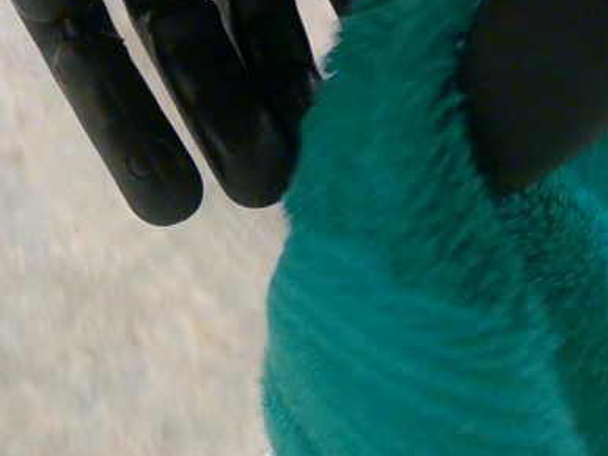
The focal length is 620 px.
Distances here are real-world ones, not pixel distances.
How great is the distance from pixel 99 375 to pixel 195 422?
11.1cm

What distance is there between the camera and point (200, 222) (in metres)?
0.650

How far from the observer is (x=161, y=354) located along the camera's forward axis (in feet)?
2.094

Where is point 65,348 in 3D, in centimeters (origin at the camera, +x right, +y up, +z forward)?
(-23.0, -11.6, 60.6)

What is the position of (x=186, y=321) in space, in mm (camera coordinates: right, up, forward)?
(-121, -97, 647)

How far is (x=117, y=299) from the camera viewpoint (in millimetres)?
622

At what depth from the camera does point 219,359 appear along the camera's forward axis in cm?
65.9

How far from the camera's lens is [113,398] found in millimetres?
623

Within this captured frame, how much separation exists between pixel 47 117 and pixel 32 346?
0.219 metres

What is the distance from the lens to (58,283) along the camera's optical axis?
60.3 centimetres

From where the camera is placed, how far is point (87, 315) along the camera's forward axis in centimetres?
61.2

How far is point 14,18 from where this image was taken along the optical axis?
58.6cm

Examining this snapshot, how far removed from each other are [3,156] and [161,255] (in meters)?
0.173

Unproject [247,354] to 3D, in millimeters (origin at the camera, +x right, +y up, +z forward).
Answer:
(-60, -136, 671)

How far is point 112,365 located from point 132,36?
1.081 ft

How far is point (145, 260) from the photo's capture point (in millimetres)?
631

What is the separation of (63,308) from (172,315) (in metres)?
0.104
